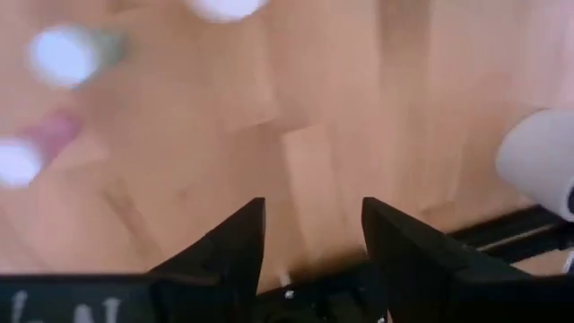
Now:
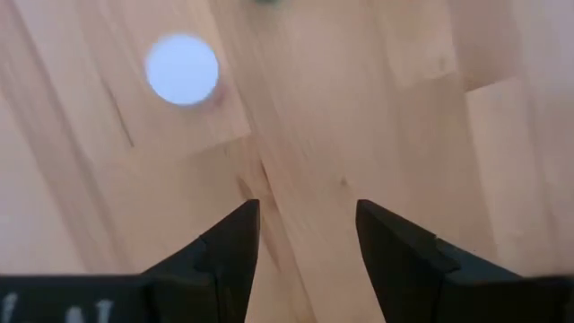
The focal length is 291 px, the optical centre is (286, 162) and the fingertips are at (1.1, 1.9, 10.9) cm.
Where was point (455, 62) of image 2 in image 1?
[276, 110]
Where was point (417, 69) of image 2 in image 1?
[244, 113]
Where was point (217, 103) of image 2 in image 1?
[72, 137]
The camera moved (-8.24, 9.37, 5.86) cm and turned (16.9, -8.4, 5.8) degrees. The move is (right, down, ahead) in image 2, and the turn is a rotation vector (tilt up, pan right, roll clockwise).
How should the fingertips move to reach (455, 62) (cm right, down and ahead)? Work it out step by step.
In image 1: (276, 110)
Lens distortion: small
Corrected for the turn = (276, 110) rotated by (-16.9, 8.4, -5.8) degrees = (318, 196)
Shift in x = 318 - 455 = -137 px
Pixels from centre = 318 - 286 = 32 px
Depth = (focal length × move right - pixels from centre × move ahead) / shift = (291 × (-8.24) - 32 × 5.86) / (-137) = (-2397.84 - 187.52) / (-137) = -2585.36 / (-137) = 18.9 cm
Right of the camera = (x - centre x) × depth / focal length = (455 - 286) × 18.9 / 291 = 11.0 cm
Down from the camera = (y - centre y) × depth / focal length = (62 - 162) × 18.9 / 291 = -6.5 cm
From the fingertips = (right, down, depth) - fingertips = (11.0, -6.5, 18.9) - (1.1, 1.9, 10.9) = (9.9, -8.4, 8.0) cm
Between the fingers? no
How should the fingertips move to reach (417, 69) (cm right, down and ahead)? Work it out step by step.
In image 1: (244, 113)
Lens distortion: small
Corrected for the turn = (244, 113) rotated by (-16.9, 8.4, -5.8) degrees = (287, 202)
Shift in y = 202 - 69 = 133 px
Pixels from centre = 202 - 162 = 40 px
Depth = (focal length × move down - pixels from centre × move ahead) / shift = (291 × 9.37 - 40 × 5.86) / 133 = (2726.67 - 234.4) / 133 = 2492.27 / 133 = 18.7 cm
Right of the camera = (x - centre x) × depth / focal length = (417 - 286) × 18.7 / 291 = 8.4 cm
Down from the camera = (y - centre y) × depth / focal length = (69 - 162) × 18.7 / 291 = -6.0 cm
From the fingertips = (right, down, depth) - fingertips = (8.4, -6.0, 18.7) - (1.1, 1.9, 10.9) = (7.3, -7.9, 7.8) cm
Between the fingers? no
